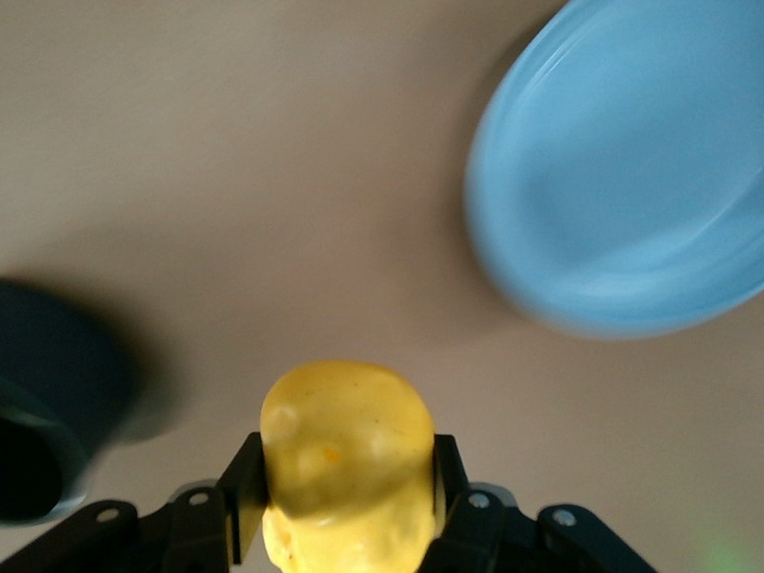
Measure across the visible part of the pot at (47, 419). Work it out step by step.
Physical size ≈ 13.8 cm
Edge pixels: (69, 303), (69, 505)
Size in the image = 505 − 303 = 202 px
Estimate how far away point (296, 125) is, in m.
0.253
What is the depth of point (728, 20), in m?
0.208
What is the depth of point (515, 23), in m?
0.222
